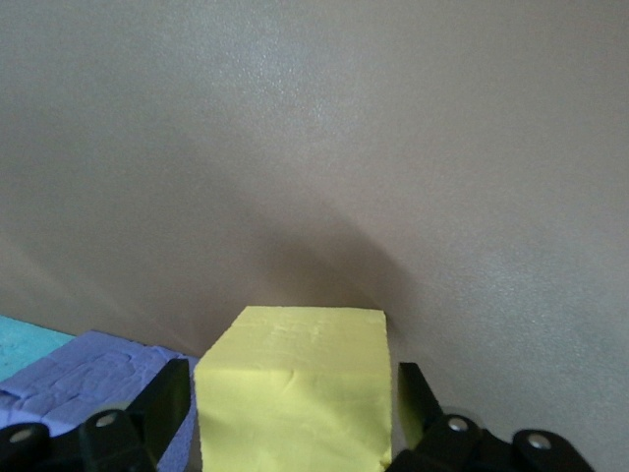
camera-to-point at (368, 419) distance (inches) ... 4.5
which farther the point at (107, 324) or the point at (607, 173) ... point at (107, 324)
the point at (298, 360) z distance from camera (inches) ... 4.8
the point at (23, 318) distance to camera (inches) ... 7.5
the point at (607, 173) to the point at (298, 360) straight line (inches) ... 5.5
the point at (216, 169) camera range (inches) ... 6.6
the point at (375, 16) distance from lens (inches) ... 5.9
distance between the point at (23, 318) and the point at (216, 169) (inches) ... 5.1
